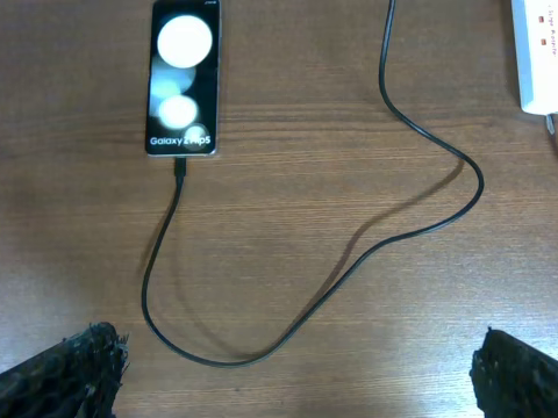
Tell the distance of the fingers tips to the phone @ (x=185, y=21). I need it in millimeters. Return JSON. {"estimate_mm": 387}
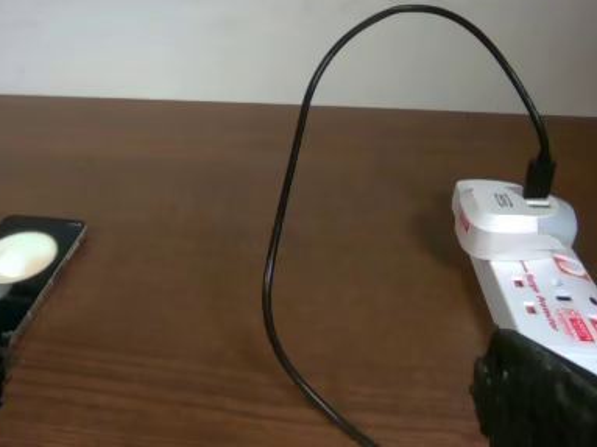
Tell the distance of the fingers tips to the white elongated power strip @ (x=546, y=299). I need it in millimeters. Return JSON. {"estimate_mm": 285}
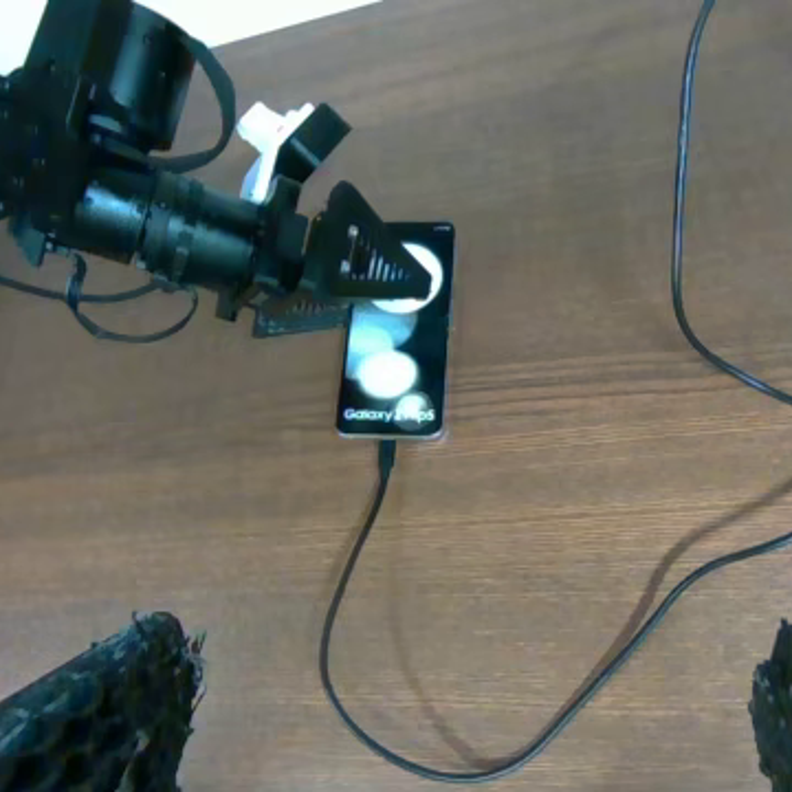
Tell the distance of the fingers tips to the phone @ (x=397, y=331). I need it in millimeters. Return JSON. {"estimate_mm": 416}
